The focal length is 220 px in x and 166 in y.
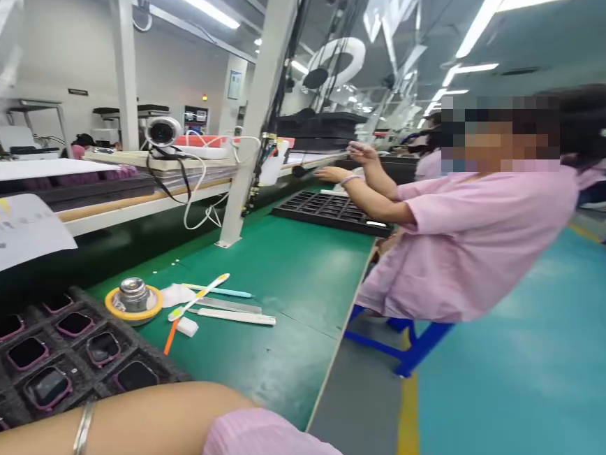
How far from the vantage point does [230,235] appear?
2.072 ft

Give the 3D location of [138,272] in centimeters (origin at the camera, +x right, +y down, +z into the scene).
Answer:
(-33.1, 14.2, 41.5)

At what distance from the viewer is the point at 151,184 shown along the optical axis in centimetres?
30.1

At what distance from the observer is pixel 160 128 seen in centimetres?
31.2

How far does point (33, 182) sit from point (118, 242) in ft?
1.971

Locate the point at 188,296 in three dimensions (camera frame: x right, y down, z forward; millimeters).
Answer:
(-187, 174, 386)

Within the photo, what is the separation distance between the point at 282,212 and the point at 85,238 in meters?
0.773

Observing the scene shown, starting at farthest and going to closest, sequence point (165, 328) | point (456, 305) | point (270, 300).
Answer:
1. point (456, 305)
2. point (270, 300)
3. point (165, 328)

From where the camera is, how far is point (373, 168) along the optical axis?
1.188 meters

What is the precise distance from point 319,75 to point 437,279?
875 mm

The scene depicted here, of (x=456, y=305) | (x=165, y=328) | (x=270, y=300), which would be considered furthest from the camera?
(x=456, y=305)

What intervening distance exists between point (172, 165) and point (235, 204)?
0.265 metres

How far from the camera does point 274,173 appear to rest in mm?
590

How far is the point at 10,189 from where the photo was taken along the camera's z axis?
0.134m

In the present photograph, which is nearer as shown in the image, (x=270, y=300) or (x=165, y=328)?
(x=165, y=328)

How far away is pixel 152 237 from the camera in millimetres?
809

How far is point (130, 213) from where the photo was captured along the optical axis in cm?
27.8

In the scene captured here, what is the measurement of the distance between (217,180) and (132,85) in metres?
0.505

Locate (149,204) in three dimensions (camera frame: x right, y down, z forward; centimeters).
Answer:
(-22.3, -5.1, 30.9)

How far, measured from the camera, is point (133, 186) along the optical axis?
0.877 ft

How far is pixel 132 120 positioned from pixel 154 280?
25.79 inches

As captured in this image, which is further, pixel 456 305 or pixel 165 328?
pixel 456 305
